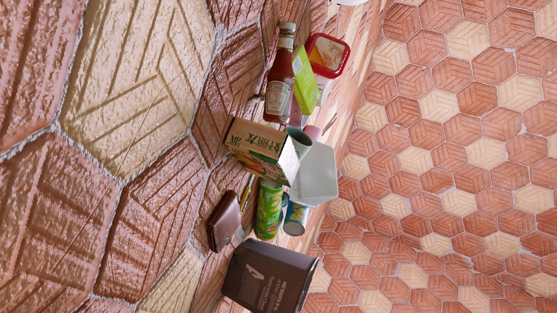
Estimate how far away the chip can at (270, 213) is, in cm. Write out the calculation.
Opposite edges: (273, 181), (266, 240)
Real size across the view ≈ 17.1 cm
Size in pixels = √((273 - 266)² + (240 - 181)²) = 59 px
Focal length ≈ 400 px
Distance from the camera = focal length · real size / size in pixels = 400 · 17.1 / 59 = 115.9 cm
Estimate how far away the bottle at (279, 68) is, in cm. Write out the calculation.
Opposite edges: (287, 22), (275, 123)
Real size across the view ≈ 21.1 cm
Size in pixels = √((287 - 275)² + (123 - 22)²) = 102 px
Distance from the camera = focal length · real size / size in pixels = 400 · 21.1 / 102 = 82.7 cm
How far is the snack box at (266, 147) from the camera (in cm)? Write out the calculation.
Opposite edges: (224, 139), (299, 165)
Real size across the view ≈ 16.9 cm
Size in pixels = √((299 - 224)² + (165 - 139)²) = 79 px
Distance from the camera = focal length · real size / size in pixels = 400 · 16.9 / 79 = 85.6 cm
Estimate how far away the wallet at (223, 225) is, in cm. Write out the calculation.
Opposite edges: (239, 197), (209, 246)
Real size across the view ≈ 12.5 cm
Size in pixels = √((239 - 209)² + (246 - 197)²) = 57 px
Distance from the camera = focal length · real size / size in pixels = 400 · 12.5 / 57 = 87.7 cm
